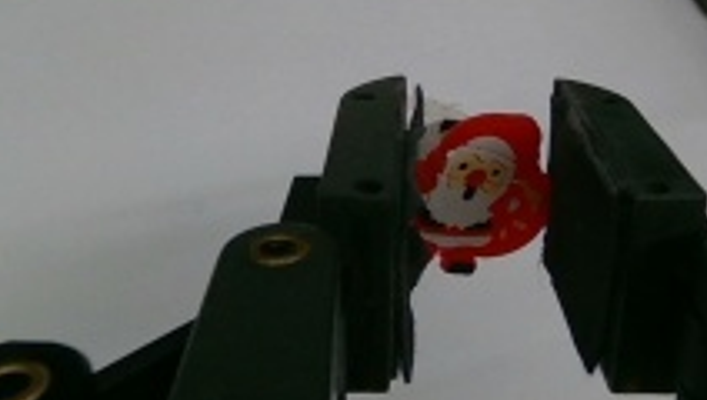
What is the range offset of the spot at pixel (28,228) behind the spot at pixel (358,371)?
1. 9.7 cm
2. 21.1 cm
1. 9.7 cm
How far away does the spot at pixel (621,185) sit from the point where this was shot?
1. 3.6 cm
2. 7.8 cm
2. 7.8 cm
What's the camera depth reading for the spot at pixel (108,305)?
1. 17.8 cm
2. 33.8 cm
1. 17.8 cm
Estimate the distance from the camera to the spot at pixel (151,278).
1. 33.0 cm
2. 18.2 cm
2. 18.2 cm
